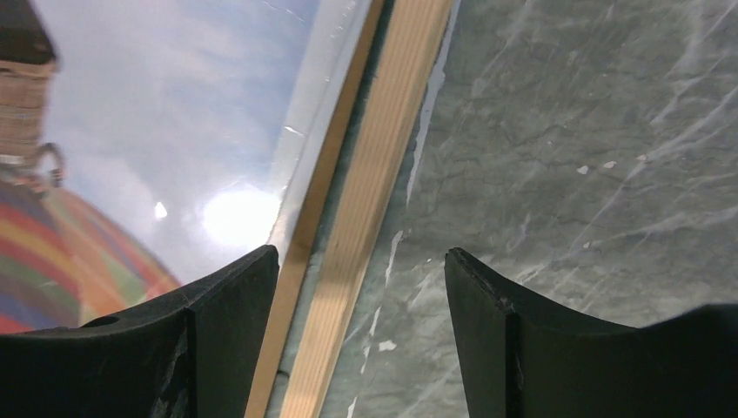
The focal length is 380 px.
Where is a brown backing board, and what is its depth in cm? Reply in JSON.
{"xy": [419, 17], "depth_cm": 13.5}
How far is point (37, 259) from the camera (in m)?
0.170
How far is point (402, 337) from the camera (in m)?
0.187
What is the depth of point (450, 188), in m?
0.161
